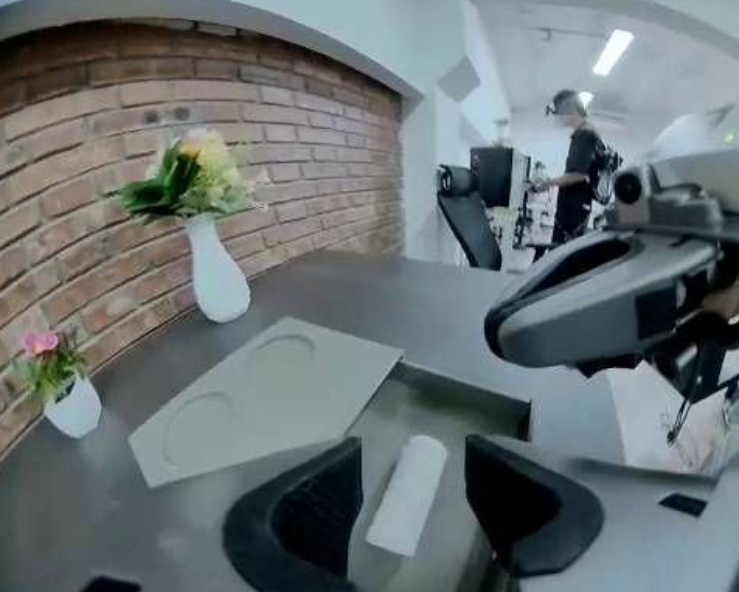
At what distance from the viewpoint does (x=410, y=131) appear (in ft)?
3.745

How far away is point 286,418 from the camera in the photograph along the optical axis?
6.98 inches

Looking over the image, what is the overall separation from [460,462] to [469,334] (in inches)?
8.04

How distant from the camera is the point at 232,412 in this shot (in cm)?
18.6

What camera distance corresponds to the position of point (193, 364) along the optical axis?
1.092 ft

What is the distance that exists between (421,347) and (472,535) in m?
0.231

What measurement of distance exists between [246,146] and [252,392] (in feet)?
2.102

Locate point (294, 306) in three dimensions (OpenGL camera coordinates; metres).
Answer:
(-0.150, -0.020, -0.466)

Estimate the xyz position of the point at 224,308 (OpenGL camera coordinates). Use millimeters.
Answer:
(-280, -19, -428)

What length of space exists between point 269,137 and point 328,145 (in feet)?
0.809

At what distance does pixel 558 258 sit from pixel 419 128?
1.337 meters

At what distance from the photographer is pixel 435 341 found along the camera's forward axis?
12.67 inches

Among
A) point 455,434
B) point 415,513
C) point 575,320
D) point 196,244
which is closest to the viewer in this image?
point 575,320

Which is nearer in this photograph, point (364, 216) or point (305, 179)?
point (305, 179)

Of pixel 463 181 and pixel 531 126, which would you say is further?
pixel 531 126

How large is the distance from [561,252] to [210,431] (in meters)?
0.296

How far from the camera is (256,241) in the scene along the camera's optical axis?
0.651m

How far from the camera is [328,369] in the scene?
0.227m

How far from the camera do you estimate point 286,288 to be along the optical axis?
0.555 m

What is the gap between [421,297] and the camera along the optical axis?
0.445m

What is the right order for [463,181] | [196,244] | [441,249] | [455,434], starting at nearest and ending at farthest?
[455,434], [196,244], [463,181], [441,249]

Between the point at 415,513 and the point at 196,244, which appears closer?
the point at 415,513

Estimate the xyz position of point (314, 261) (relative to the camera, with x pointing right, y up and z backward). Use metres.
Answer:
(-0.168, 0.105, -0.720)
